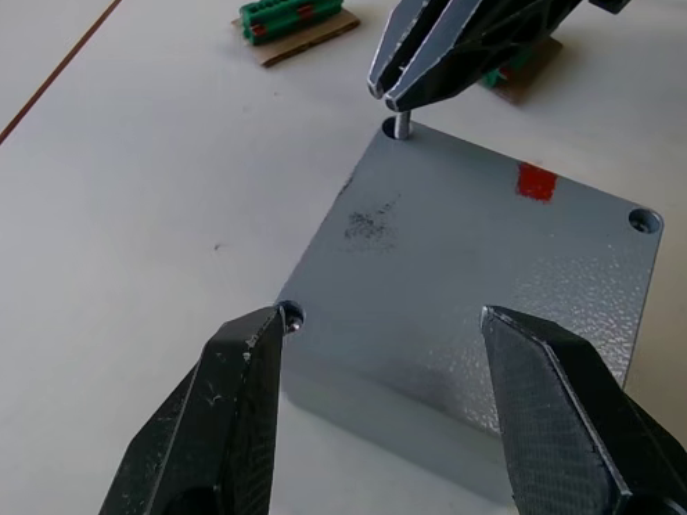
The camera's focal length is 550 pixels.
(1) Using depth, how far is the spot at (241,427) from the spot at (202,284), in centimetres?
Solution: 12.2 centimetres
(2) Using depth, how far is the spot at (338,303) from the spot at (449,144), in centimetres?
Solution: 5.0 centimetres
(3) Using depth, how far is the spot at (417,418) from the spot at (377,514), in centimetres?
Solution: 4.3 centimetres
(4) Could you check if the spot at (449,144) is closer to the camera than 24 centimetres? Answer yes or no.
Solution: Yes
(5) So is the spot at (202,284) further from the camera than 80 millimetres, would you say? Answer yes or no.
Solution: Yes
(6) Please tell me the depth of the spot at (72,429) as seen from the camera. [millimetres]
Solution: 157 millimetres
